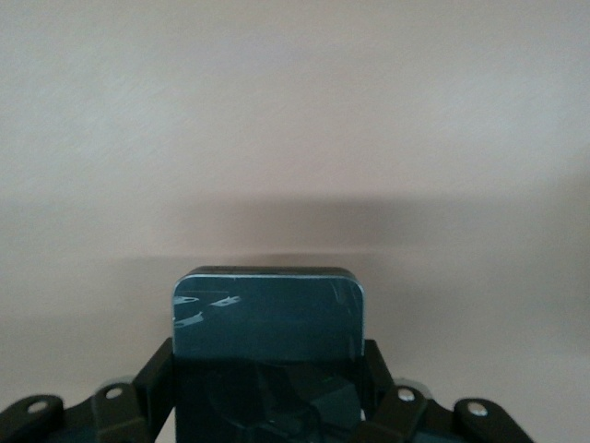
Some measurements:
Find the depth of the point at (561, 428). Tell me briefly.
=> Somewhere near 9.9 inches.
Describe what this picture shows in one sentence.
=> A dark, glossy, rounded rectangular object sits between the black jointed arms of a gripper, in front of a plain pale surface.
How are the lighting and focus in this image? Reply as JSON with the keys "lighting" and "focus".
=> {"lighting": "dim and soft", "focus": "somewhat soft, with little detail in the pale background"}
How far away from the viewer does the point at (269, 315) sit? Tell me briefly.
=> Maybe 5.3 inches.
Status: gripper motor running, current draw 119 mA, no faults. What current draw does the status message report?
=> The reported current draw is 119 mA.
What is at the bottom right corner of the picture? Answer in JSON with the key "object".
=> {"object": "black gripper linkage with silver screws or pins"}
Let me know the depth of the point at (230, 315). Answer in a sentence.
=> It's about 5.3 inches away.
What depth does the camera see the point at (336, 211) at? Tell me briefly.
=> Looks like 8.3 inches.
